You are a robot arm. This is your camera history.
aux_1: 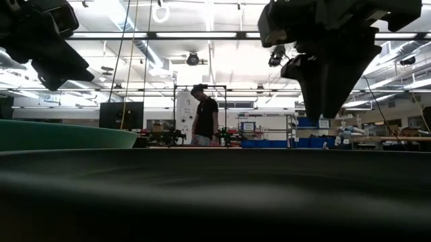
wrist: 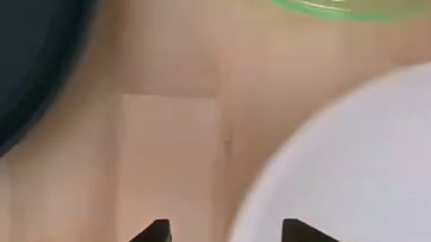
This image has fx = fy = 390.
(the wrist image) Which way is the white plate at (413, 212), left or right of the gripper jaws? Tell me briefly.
Right for the white plate at (413, 212).
